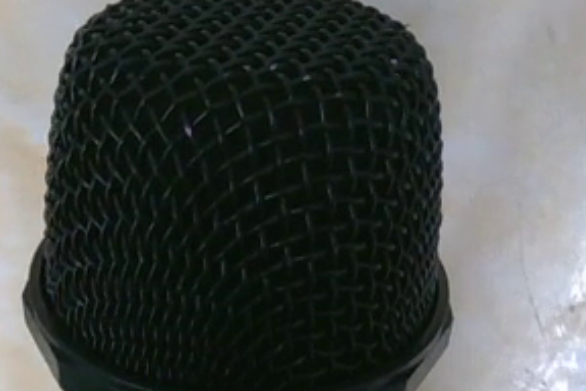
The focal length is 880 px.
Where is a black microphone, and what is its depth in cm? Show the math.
Location: (235, 298)
Edges: (62, 386), (416, 386)
Span in pixels = 416 - 62 = 354 px
Actual span ≈ 4.0 cm
Distance from the camera = focal length * actual span / span in pixels = 880 * 4.0 / 354 = 9.9 cm
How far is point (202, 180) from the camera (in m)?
0.087
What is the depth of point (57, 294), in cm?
10.1
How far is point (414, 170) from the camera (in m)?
0.092
